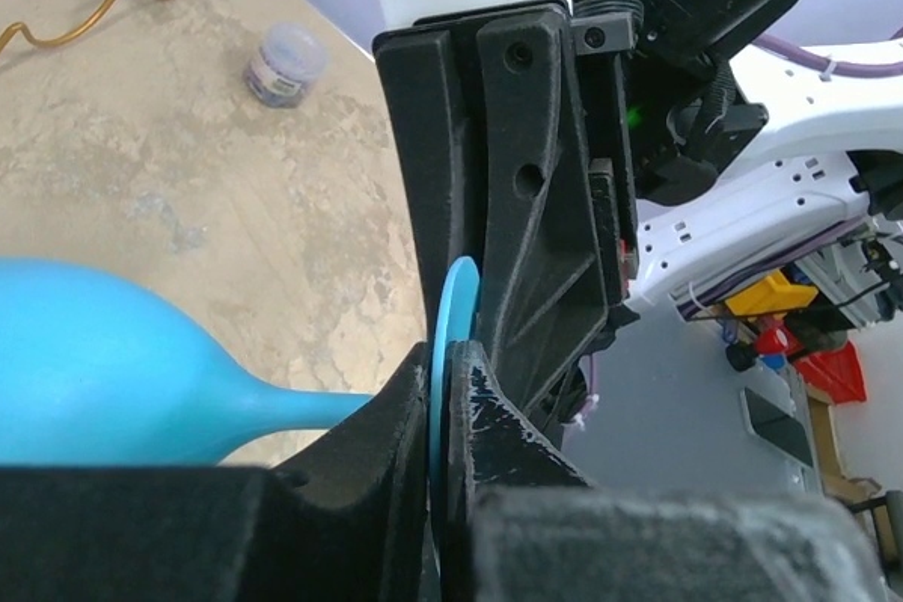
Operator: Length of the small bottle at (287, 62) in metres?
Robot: 0.075 meters.
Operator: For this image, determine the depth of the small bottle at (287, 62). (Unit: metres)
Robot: 0.576 meters.
